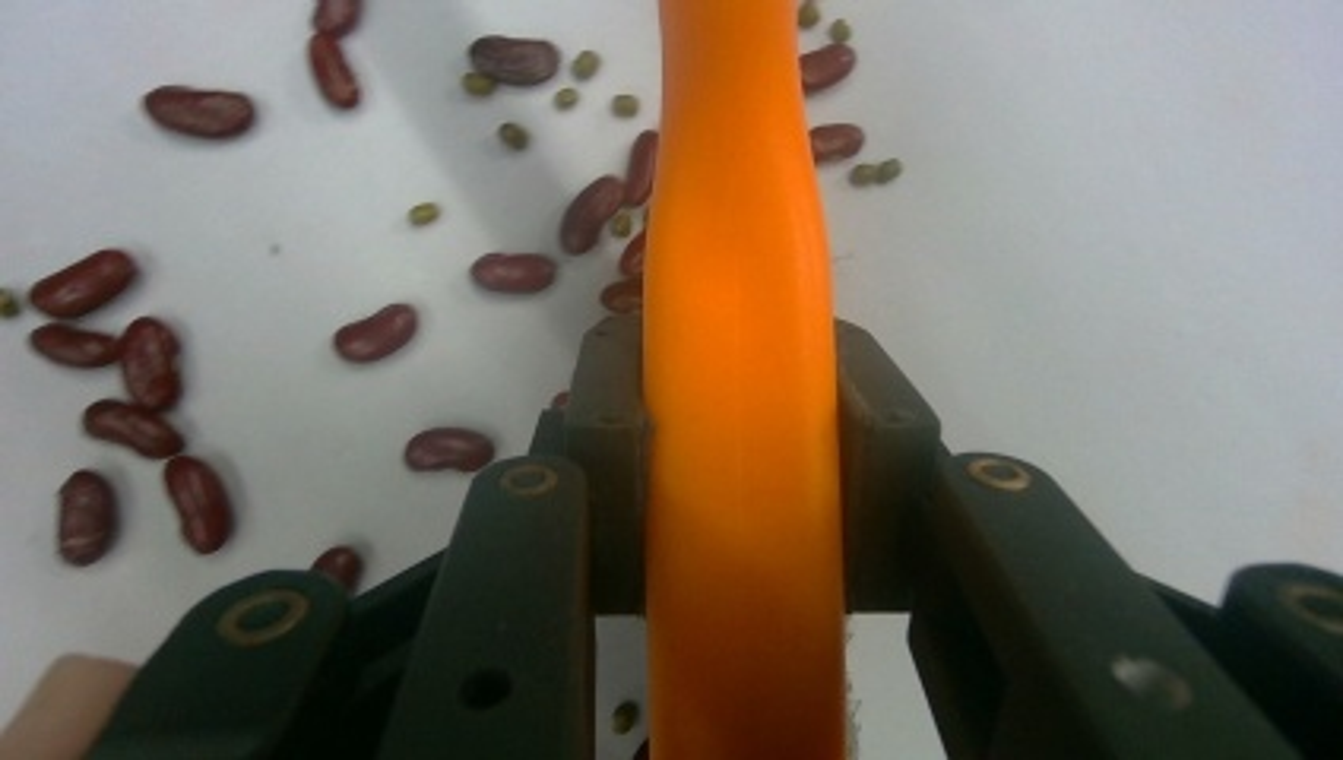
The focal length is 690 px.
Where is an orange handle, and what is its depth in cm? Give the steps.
Position in the image: (739, 315)
Opposite edges: (645, 382), (835, 377)
Size in pixels = √((835 − 645)² + (382 − 377)²) = 190 px
Actual size ≈ 1.9 cm
Depth = focal length × actual size ÷ size in pixels = 690 × 1.9 ÷ 190 = 6.9 cm
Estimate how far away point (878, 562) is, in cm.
7.4
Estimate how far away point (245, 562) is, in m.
0.120
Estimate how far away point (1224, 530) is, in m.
0.158
